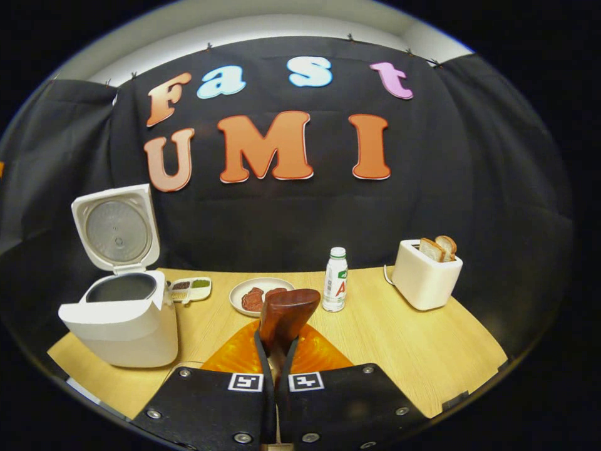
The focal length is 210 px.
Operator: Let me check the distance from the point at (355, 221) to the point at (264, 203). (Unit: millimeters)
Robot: About 363 mm.
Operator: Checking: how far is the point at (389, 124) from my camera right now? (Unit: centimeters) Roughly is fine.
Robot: About 66 cm.
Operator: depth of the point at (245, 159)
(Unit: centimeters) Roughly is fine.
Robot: About 71 cm.
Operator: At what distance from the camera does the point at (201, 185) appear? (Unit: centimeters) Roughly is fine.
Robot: About 73 cm.
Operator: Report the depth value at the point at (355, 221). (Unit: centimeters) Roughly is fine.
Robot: About 78 cm.
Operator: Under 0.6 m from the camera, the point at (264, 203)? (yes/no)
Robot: No.
